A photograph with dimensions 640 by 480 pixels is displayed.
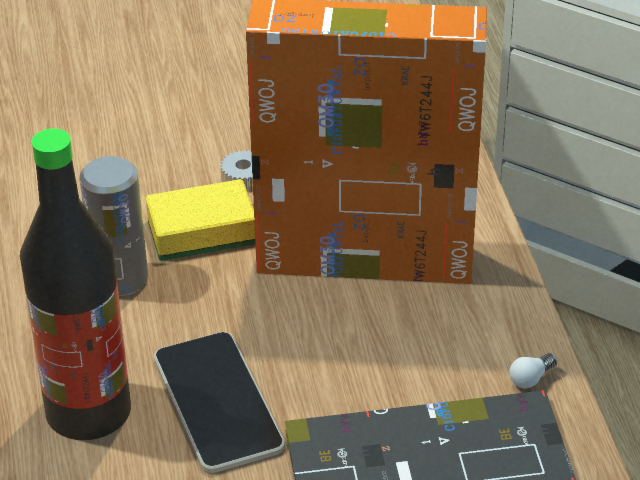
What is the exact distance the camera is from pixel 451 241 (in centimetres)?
166.6

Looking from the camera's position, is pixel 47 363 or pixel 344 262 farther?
pixel 344 262

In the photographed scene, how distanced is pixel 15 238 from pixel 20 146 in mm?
147

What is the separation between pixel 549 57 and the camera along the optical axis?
281.6 cm

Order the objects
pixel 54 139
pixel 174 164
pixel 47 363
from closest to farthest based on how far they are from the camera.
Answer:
1. pixel 54 139
2. pixel 47 363
3. pixel 174 164

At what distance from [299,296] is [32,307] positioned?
0.310m

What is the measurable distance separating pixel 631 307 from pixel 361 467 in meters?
1.528

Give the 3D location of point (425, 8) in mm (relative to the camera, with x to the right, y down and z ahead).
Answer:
(92, -201, 1553)

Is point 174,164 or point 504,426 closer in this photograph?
point 504,426

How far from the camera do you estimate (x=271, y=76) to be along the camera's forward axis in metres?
1.559

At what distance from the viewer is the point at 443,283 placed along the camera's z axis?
5.583ft

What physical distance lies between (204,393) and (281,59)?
0.993ft

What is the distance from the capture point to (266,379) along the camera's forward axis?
63.30 inches

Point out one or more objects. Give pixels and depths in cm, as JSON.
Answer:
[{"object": "box", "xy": [365, 137], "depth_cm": 159.4}, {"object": "bottle", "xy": [73, 302], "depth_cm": 144.8}]

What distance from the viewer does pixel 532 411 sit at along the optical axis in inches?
61.37

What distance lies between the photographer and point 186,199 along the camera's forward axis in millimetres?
1747

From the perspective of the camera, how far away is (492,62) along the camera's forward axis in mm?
3597

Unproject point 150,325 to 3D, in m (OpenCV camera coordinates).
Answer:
(-0.158, 0.080, 1.662)
